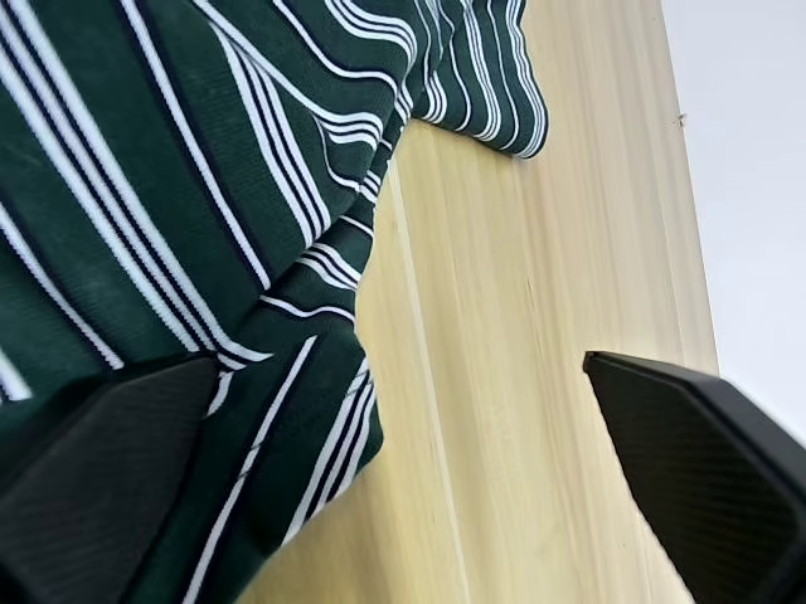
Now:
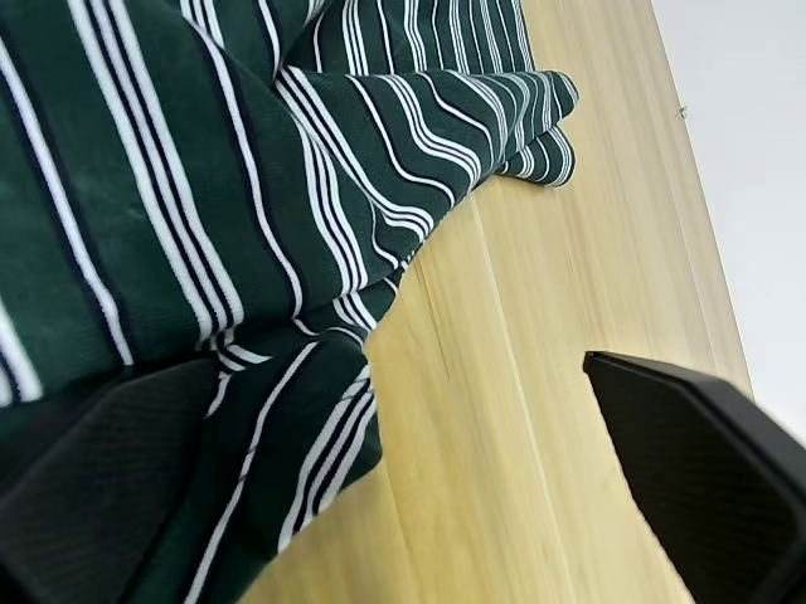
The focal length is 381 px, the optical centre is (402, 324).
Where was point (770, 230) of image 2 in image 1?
[739, 253]
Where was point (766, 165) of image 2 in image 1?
[742, 185]
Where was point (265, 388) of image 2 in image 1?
on the gripper
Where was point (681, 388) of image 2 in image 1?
on the gripper
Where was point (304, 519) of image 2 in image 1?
on the gripper
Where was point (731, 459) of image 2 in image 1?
on the gripper
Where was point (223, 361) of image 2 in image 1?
on the gripper
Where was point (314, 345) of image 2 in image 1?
on the gripper
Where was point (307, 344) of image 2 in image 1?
on the gripper
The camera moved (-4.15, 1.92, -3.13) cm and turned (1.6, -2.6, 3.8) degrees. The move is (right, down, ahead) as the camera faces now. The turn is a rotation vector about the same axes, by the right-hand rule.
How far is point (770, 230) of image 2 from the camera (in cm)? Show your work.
Same point in image 1: (739, 253)
Lens distortion: small
Without the rotation = (739, 253) rotated by (-1.6, 2.6, -3.8) degrees = (764, 238)
Disparity in y = 238 − 230 = 8 px, too small to triangulate
Depth ≈ 56.1 cm
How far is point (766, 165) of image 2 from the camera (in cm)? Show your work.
Same point in image 1: (742, 185)
Lens distortion: small
Without the rotation = (742, 185) rotated by (-1.6, 2.6, -3.8) degrees = (760, 168)
Disparity in x = 760 − 766 = -6 px, too small to triangulate
Depth ≈ 55.1 cm
